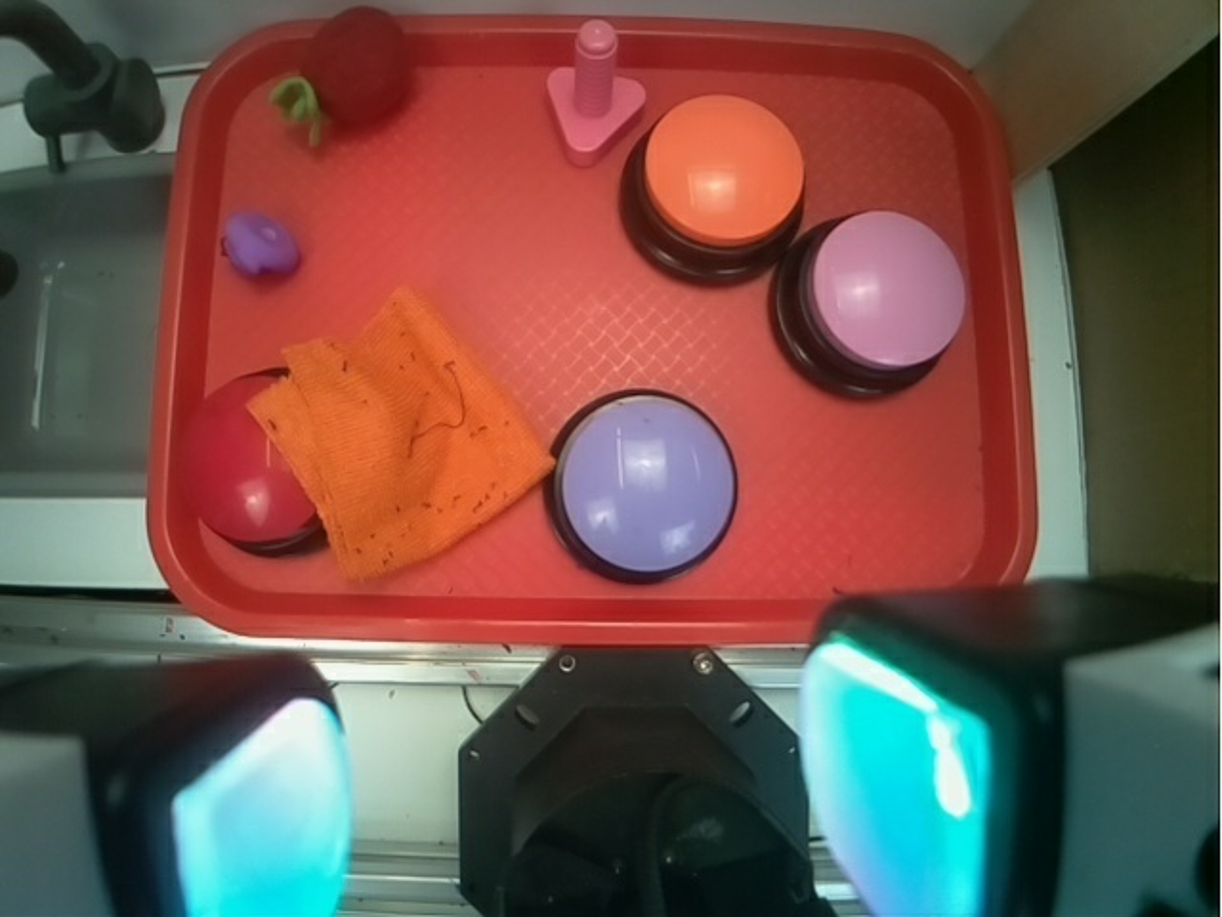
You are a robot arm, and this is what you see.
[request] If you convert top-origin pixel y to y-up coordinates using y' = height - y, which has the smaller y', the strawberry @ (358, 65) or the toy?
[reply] the toy
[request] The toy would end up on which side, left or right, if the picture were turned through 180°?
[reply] right
